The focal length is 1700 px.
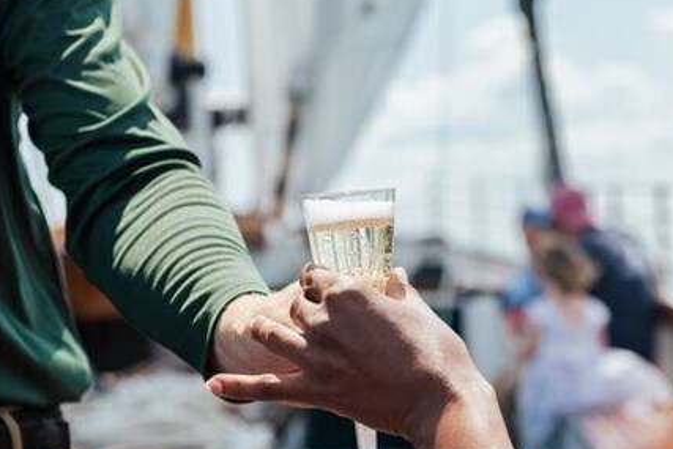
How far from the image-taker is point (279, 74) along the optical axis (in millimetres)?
14034

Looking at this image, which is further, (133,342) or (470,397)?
(133,342)

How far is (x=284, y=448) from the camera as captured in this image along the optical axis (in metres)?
7.34

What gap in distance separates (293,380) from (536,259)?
636cm

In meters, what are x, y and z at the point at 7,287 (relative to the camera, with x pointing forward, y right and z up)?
(1.82, -0.35, -0.07)

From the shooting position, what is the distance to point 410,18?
45.1 feet

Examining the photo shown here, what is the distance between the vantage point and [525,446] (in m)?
7.34

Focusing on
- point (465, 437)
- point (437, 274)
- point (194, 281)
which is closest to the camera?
point (465, 437)

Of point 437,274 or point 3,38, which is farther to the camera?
point 437,274

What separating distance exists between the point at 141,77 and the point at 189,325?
35cm

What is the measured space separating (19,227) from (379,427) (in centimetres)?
63

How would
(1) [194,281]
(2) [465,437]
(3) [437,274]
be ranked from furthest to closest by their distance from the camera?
1. (3) [437,274]
2. (1) [194,281]
3. (2) [465,437]

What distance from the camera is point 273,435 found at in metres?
6.99

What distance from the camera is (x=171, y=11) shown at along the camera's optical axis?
32.6ft

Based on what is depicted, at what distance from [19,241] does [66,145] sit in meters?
0.13

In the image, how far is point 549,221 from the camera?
8.20 metres

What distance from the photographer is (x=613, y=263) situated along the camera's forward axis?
8.16 metres

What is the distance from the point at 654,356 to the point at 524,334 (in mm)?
1303

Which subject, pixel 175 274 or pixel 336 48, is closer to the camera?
pixel 175 274

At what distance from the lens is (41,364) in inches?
71.8

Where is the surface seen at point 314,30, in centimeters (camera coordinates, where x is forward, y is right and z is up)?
(1354, -18, 154)

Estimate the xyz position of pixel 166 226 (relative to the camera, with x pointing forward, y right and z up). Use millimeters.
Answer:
(1721, -172, -2)

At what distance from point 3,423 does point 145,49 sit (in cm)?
778
